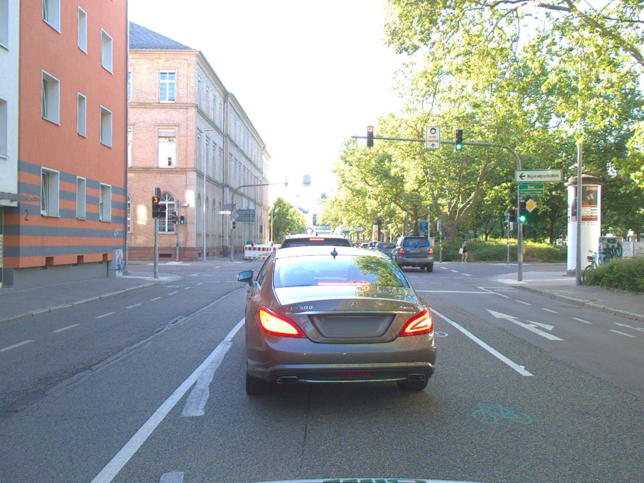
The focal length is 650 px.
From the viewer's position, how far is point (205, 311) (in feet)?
47.3

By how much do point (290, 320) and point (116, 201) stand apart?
872 inches

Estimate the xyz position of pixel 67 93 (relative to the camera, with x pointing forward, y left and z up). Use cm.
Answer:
(2123, 824, 457)

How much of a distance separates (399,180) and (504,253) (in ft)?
65.0

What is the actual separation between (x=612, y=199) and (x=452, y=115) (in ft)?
47.6

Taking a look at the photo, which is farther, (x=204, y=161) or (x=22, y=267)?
(x=204, y=161)

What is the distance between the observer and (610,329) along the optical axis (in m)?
12.0

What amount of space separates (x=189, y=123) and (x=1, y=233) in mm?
27336

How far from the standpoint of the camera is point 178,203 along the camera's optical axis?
44.3 m

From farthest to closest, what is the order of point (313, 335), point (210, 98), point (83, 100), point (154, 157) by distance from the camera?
point (210, 98) > point (154, 157) > point (83, 100) > point (313, 335)

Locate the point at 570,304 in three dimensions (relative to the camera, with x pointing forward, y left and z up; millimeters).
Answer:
(17271, -6685, -1608)

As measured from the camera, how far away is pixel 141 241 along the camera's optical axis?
4443cm

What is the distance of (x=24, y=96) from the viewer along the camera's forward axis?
18.2m

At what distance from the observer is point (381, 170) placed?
215 ft

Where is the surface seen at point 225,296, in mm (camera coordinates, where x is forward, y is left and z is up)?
(18184, 2681, -1467)

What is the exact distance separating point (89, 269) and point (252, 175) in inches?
2081

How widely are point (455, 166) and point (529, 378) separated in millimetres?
40216

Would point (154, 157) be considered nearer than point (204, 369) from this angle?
No

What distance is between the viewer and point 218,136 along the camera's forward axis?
177ft

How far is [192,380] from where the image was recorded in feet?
23.7

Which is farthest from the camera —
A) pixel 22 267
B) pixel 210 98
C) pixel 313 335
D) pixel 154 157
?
pixel 210 98

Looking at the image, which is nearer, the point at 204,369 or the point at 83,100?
the point at 204,369

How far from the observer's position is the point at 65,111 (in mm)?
21074
